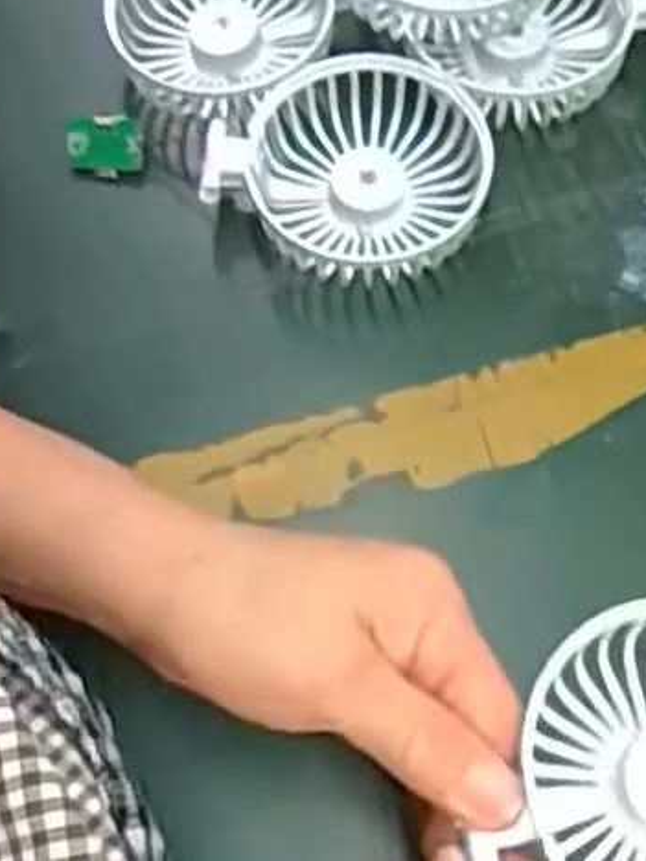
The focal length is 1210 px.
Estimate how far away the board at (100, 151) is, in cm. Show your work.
Edges: (65, 148), (143, 148)
Real size ≈ 3.1 cm
Size in the image = 143 - 65 = 78 px
Distance from the camera = focal length · real size / size in the image = 1210 · 3.1 / 78 = 48.1 cm
